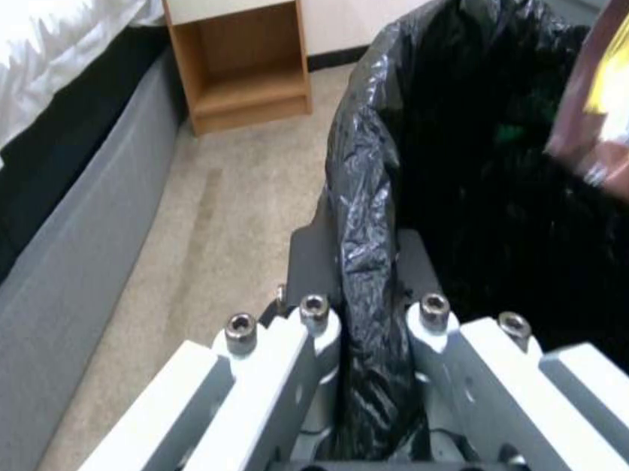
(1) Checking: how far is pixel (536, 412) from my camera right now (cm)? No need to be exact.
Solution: Pixel (536, 412) sits about 6 centimeters away.
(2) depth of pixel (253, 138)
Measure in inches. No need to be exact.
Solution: The depth is 46 inches.
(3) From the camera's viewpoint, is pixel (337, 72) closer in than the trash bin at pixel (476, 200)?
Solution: no
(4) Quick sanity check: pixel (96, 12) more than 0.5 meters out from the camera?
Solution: yes
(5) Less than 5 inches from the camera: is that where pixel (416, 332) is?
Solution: yes
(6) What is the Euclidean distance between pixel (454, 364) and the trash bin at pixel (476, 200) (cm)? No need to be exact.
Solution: I get 13 centimeters.
